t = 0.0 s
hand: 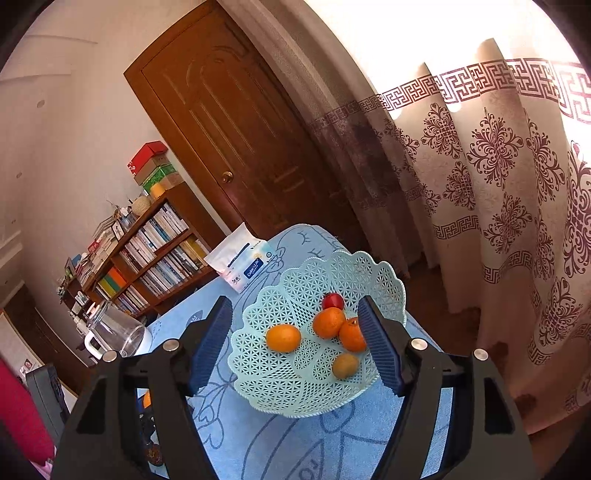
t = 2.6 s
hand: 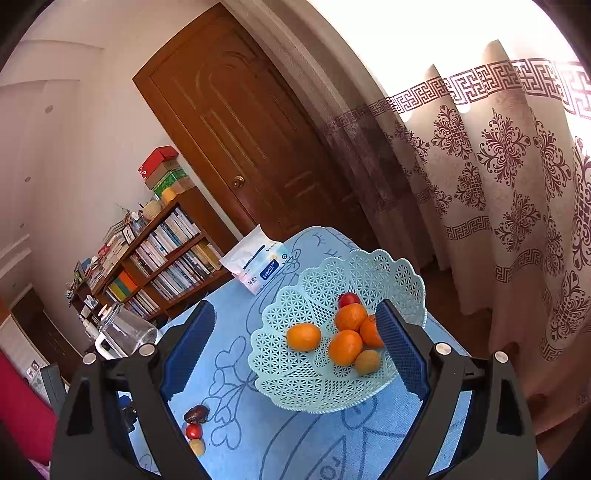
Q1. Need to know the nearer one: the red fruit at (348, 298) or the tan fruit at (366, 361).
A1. The tan fruit

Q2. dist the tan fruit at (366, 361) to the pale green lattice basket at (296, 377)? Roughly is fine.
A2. 92 millimeters

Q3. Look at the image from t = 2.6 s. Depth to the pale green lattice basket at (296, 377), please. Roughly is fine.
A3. 238 millimeters

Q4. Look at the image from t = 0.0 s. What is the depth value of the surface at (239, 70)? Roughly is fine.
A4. 1019 millimeters

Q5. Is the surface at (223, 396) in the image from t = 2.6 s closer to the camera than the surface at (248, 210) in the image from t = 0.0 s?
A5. Yes

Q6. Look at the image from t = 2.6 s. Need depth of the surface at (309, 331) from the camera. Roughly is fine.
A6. 265 millimeters

